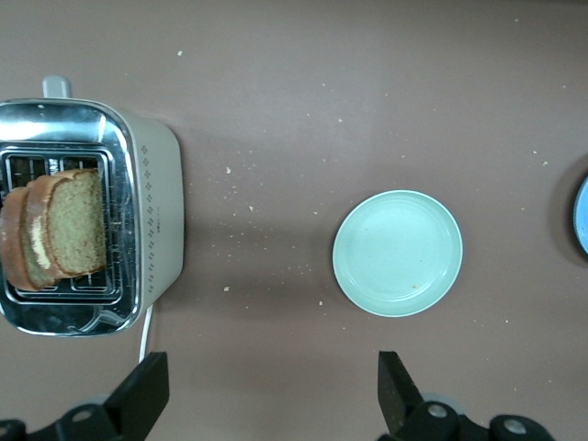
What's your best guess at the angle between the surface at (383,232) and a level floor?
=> 1 degree.
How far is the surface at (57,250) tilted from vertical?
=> 10 degrees.
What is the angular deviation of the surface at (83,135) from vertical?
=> 87 degrees.
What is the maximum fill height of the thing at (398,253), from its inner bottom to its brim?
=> 11 mm.
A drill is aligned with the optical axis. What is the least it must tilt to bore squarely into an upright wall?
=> 81 degrees.
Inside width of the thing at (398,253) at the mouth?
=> 187 mm.
